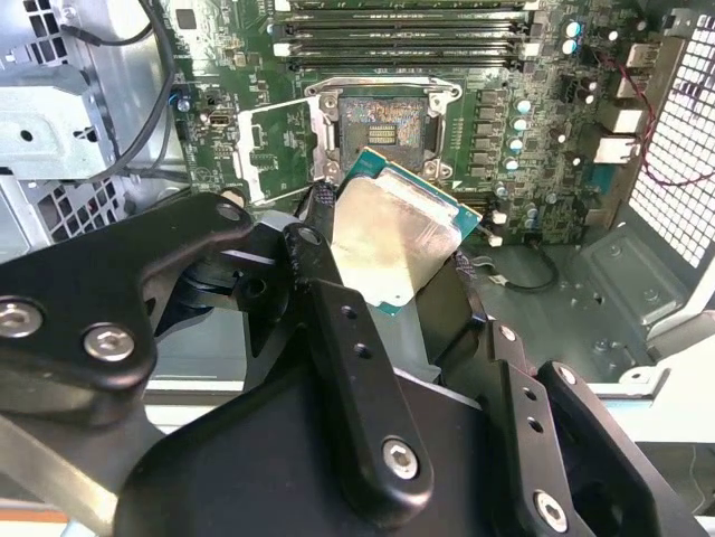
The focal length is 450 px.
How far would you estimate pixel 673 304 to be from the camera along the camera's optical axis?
0.755ft

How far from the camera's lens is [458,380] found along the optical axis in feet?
0.365

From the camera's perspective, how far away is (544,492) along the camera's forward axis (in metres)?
0.069

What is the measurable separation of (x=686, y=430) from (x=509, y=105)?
0.222 meters

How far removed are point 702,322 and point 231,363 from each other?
24.7 centimetres

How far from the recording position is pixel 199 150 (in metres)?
0.316

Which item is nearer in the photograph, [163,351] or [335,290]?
[335,290]

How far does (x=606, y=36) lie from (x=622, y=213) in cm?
11.2

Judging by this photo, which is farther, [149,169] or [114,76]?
[149,169]

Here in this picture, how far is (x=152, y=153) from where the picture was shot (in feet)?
1.092

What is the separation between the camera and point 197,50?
27.8 cm

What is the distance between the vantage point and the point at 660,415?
0.243 m

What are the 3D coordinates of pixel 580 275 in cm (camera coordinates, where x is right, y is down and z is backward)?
(15.4, 0.6, -30.1)

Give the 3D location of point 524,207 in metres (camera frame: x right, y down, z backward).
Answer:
(0.129, -0.045, -0.336)

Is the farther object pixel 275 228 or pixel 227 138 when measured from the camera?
pixel 227 138

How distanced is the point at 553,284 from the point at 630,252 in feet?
0.184

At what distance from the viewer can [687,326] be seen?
0.733 ft

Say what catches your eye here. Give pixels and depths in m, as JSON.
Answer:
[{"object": "cpu cover", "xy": [274, 151], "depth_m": 0.315}]
